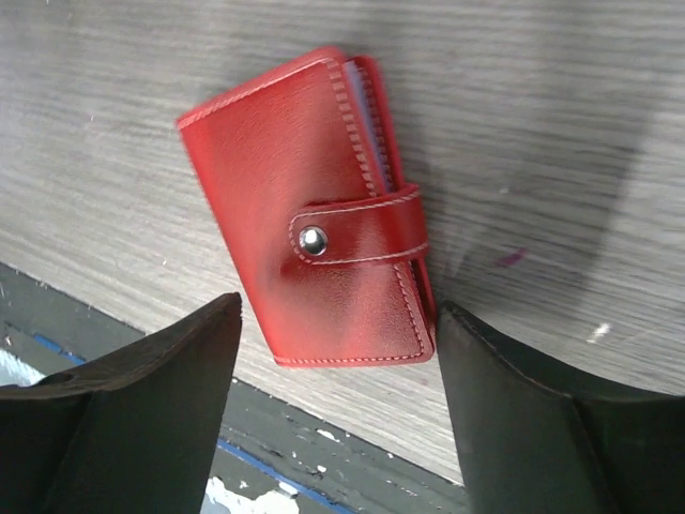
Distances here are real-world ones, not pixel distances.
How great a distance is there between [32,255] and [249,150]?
0.232 metres

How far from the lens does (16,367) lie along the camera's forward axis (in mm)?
371

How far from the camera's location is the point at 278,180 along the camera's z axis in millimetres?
133

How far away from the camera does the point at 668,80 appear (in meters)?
0.097

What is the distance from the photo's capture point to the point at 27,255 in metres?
0.281

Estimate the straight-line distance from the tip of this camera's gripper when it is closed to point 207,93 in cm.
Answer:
9.5

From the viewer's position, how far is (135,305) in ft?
0.801

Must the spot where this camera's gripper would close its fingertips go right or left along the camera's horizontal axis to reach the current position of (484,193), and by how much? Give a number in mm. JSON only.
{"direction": "right", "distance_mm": 45}

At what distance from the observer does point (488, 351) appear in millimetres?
97

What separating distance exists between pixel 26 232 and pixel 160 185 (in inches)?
5.73

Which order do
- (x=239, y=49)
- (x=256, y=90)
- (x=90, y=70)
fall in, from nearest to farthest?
(x=256, y=90)
(x=239, y=49)
(x=90, y=70)

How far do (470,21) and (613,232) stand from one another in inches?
2.72

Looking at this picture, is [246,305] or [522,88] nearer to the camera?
[522,88]

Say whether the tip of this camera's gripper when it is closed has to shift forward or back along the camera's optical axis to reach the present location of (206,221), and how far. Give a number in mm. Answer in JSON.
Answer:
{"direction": "forward", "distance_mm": 38}

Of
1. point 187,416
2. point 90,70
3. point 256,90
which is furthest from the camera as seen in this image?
point 90,70

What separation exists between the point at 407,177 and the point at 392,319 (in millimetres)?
47

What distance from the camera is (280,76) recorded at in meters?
0.120

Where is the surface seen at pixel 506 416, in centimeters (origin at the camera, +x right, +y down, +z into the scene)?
(3.4, 3.3, 8.6)

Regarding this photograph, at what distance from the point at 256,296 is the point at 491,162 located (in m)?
0.095

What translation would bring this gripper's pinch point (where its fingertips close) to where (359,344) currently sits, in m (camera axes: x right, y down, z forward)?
(0.008, 0.013, 0.000)

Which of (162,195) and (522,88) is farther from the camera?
(162,195)

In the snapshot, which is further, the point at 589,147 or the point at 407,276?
the point at 407,276

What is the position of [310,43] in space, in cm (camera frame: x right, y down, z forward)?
(-1.1, -6.8, 13.2)

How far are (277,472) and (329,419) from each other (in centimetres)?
6.9

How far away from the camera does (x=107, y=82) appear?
18.1 centimetres

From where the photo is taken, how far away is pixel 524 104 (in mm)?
112

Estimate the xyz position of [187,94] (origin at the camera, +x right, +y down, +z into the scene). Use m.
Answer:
(-0.061, -0.063, 0.163)
